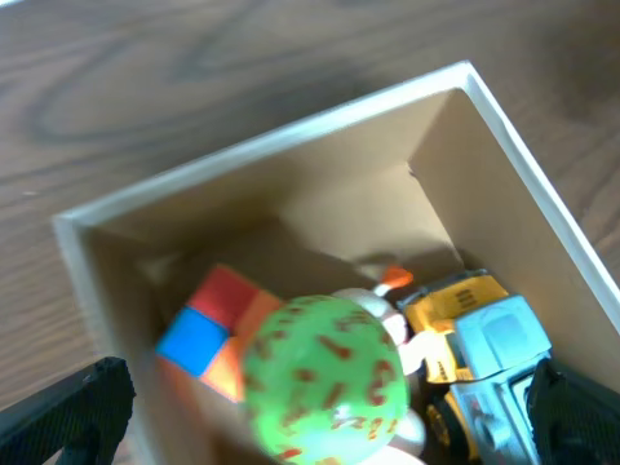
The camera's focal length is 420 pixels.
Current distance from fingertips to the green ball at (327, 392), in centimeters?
Approx. 5 centimeters.
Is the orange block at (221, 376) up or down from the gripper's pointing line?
Down.
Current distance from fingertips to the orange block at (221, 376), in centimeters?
Approx. 11 centimeters.
